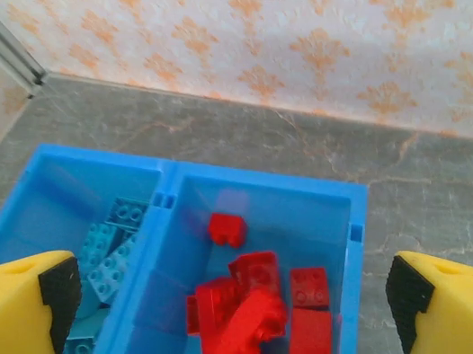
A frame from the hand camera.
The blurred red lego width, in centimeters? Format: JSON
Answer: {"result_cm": 3.7}
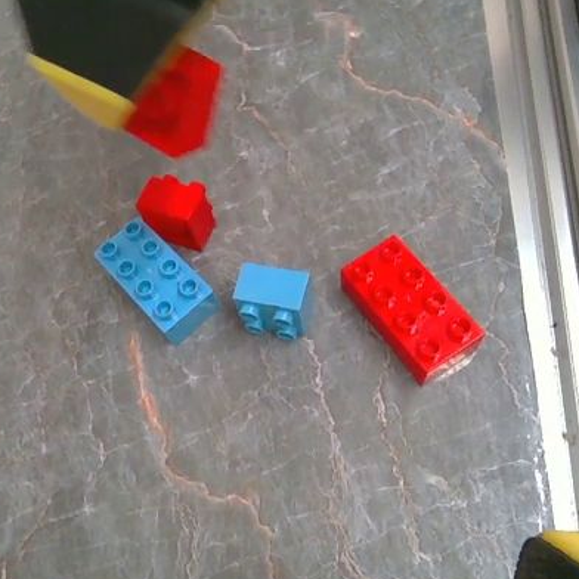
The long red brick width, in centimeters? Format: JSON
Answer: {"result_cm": 3.5}
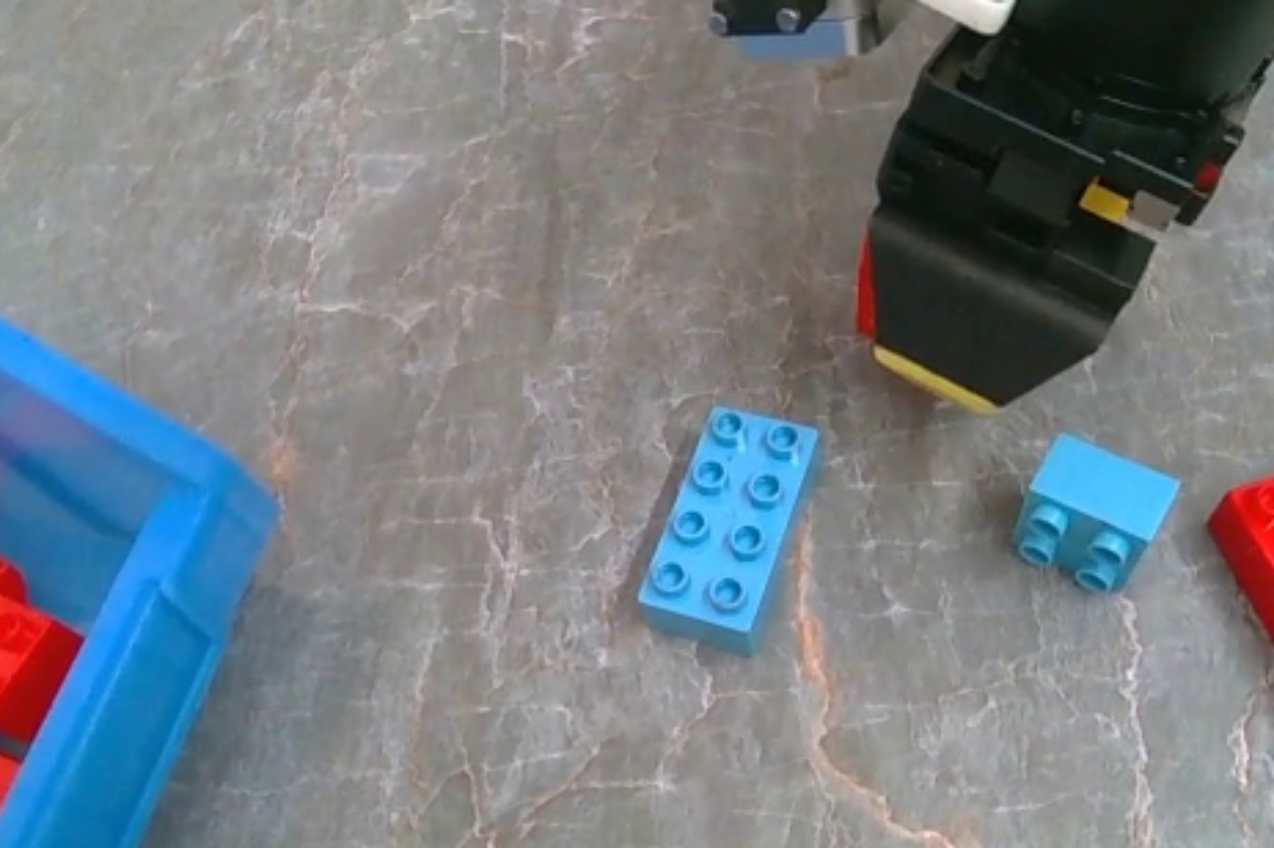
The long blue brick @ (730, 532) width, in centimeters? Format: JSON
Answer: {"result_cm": 3.2}
